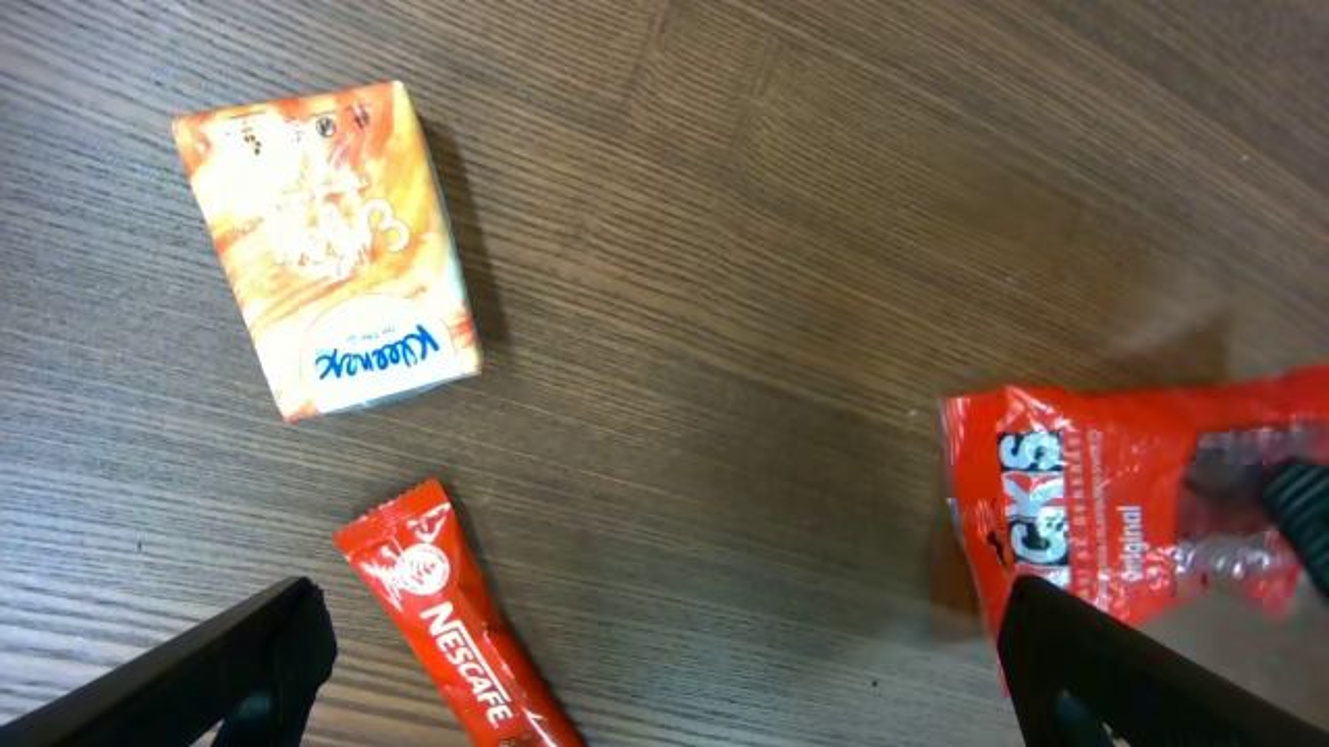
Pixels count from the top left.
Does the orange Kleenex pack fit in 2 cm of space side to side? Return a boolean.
false

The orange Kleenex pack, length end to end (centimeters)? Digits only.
7.4

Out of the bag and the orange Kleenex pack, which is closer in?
orange Kleenex pack

